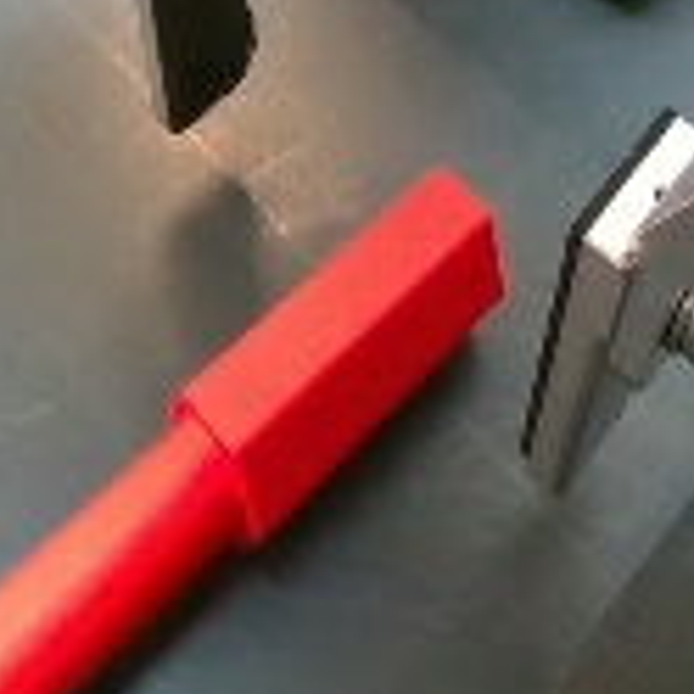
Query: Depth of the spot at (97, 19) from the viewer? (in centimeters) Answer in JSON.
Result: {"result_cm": 20.1}
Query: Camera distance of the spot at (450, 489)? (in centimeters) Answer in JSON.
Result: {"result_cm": 14.2}
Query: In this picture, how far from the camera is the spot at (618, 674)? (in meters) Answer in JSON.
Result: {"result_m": 0.110}
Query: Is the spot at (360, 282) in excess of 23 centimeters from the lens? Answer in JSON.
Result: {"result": false}
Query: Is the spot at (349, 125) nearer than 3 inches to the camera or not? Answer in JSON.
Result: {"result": false}
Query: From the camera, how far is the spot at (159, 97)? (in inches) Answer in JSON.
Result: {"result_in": 6.9}
